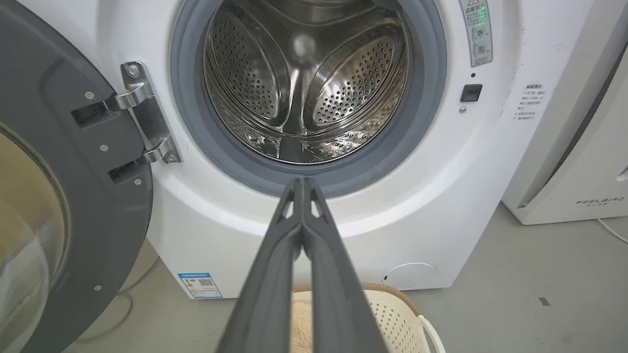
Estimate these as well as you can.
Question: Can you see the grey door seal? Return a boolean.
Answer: true

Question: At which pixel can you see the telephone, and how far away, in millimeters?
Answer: I can't find the telephone in this picture.

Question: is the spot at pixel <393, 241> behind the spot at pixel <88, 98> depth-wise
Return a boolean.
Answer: true

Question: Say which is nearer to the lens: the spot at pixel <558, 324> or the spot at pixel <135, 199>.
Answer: the spot at pixel <135, 199>

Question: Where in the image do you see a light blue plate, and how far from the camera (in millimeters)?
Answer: I don't see a light blue plate.

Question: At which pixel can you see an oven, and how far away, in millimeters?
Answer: This photo doesn't show any oven.

